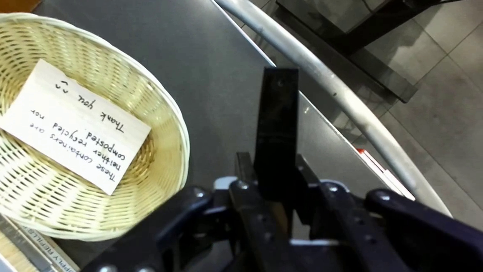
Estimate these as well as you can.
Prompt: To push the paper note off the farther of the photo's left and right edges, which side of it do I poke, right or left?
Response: Left.

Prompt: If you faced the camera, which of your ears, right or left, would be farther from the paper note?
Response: Left.

